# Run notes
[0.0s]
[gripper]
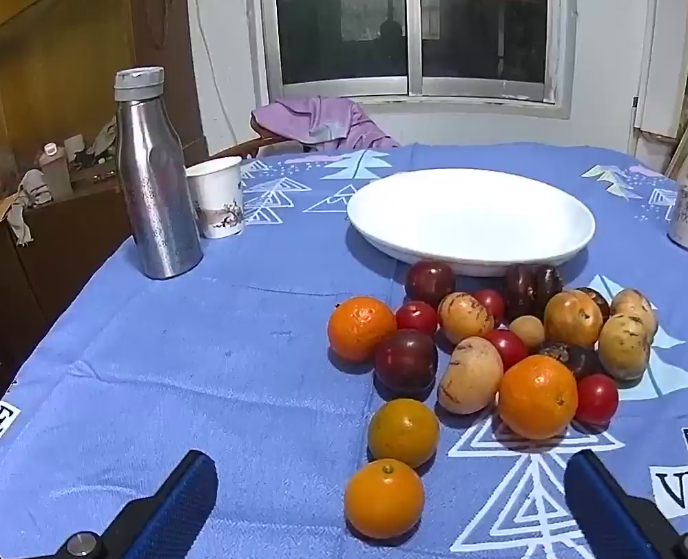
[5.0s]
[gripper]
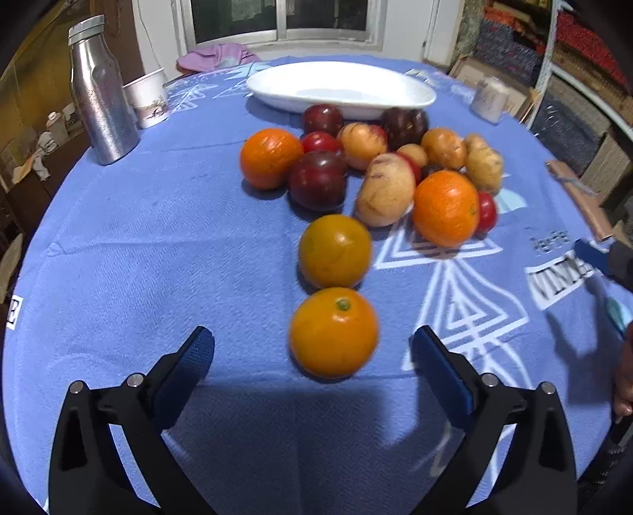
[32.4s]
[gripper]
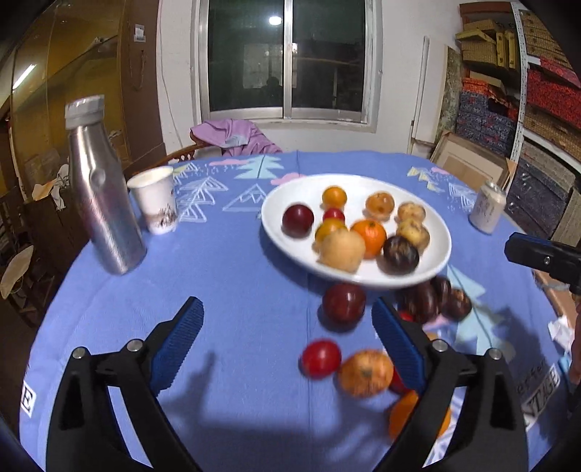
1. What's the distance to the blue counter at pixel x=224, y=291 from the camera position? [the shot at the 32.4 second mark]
21.9cm
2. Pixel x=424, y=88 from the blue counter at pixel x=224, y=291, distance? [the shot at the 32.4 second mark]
167.4cm
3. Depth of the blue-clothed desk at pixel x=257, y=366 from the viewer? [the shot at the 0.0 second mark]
29.3cm
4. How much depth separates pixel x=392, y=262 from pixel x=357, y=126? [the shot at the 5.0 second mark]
2.1cm
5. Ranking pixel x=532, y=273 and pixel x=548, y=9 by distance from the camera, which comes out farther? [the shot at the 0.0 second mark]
pixel x=548, y=9
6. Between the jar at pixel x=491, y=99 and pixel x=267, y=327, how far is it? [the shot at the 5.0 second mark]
49.2cm
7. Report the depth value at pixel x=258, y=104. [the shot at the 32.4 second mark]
126.9cm
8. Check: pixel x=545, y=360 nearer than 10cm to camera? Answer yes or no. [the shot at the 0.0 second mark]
no
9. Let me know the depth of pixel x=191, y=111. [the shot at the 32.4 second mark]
111.2cm
